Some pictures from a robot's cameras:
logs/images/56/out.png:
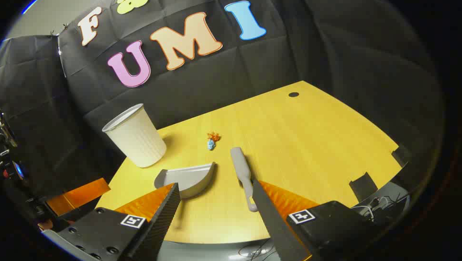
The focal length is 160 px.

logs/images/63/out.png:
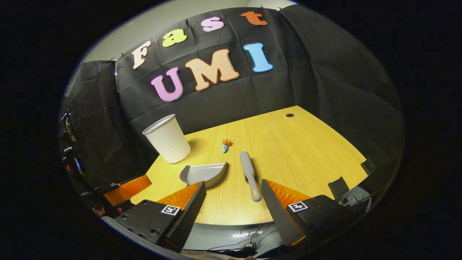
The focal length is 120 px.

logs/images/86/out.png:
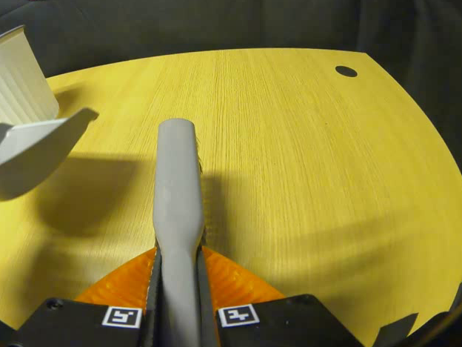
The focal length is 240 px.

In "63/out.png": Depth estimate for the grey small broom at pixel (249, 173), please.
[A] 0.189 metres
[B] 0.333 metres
[B]
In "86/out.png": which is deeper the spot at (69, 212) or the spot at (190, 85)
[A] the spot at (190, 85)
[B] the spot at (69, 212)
[A]
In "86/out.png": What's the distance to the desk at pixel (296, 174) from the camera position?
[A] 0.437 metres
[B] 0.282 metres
[B]
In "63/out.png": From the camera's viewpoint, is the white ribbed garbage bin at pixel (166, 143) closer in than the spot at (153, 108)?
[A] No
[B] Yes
[B]
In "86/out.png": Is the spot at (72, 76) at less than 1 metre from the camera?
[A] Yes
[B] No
[A]
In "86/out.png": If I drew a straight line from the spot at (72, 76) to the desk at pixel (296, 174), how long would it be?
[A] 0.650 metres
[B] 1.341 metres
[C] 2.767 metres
[A]
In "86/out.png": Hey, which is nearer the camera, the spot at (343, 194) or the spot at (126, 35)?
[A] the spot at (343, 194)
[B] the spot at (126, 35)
[A]
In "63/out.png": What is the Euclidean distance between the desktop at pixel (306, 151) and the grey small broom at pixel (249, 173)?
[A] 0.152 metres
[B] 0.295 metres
[B]
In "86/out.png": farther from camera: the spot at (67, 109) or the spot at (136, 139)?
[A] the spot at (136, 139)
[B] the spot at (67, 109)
[B]
